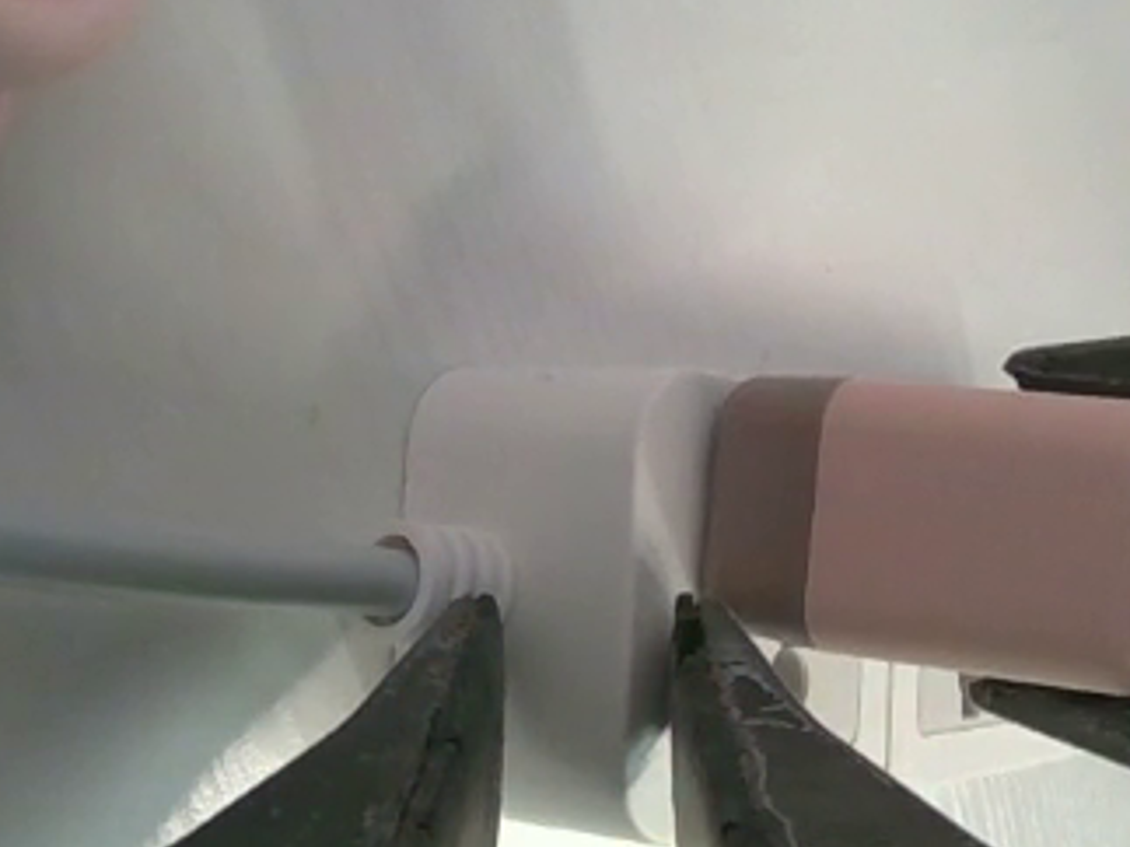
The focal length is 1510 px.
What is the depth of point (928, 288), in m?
0.26
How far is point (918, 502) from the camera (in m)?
0.13
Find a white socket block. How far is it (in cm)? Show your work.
Pixel: (558, 481)
Endpoints: (516, 818), (575, 374)
Apparent span = sqrt((575 - 516)**2 + (818 - 374)**2) = 448 px
Actual span ~ 4.4 cm
Distance = focal length * actual span / apparent span = 1510 * 4.4 / 448 = 14.8 cm
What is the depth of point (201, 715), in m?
0.14
